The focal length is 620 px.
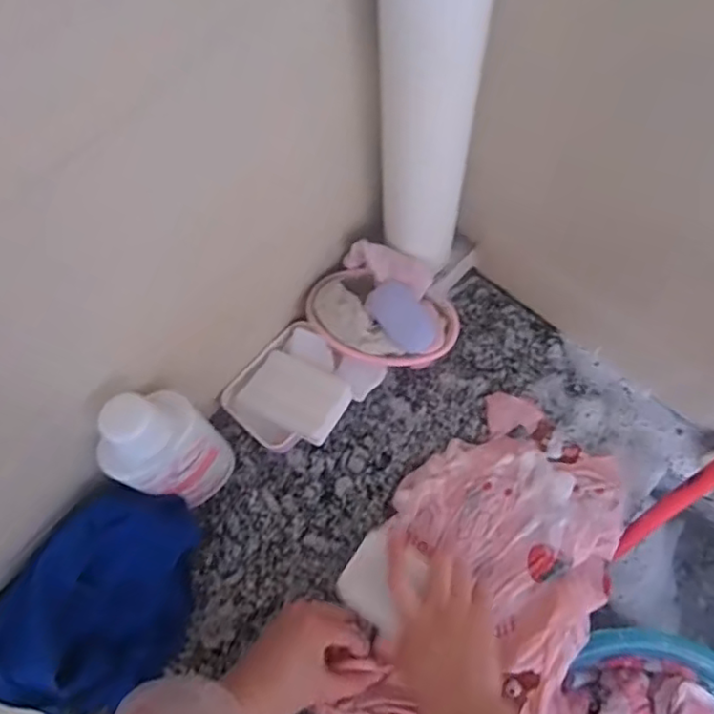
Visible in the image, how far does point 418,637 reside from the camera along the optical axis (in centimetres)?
54.2

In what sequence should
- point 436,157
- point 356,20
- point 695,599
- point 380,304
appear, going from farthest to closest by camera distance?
point 695,599 > point 380,304 > point 436,157 > point 356,20

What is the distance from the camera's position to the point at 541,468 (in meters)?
0.623

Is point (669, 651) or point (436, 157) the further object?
point (669, 651)

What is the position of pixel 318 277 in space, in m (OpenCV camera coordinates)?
(-0.040, -0.085, 0.651)

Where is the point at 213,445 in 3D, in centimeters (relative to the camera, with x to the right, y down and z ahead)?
(-12.6, 7.7, 56.6)

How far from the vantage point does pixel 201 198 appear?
0.446 m

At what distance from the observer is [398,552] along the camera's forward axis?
0.573m

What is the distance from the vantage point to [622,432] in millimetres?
661

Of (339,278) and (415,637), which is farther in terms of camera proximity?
(339,278)

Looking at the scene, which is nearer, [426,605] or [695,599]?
[426,605]

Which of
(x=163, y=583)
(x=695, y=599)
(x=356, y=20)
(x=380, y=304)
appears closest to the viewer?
(x=356, y=20)

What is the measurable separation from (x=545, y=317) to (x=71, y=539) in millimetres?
521

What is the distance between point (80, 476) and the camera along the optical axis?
1.772 feet

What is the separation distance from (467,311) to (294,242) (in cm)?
24.1

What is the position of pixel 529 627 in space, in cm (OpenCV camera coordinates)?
(16.4, 25.5, 59.3)

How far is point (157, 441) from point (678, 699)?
54.5 centimetres

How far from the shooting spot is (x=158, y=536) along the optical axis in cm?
54.4

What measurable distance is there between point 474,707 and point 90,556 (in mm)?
334

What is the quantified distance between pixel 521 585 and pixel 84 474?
0.407 metres

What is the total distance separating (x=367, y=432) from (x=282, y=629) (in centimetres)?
20.3

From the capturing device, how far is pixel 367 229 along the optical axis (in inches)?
25.61

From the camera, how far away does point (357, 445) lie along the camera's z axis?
2.177ft
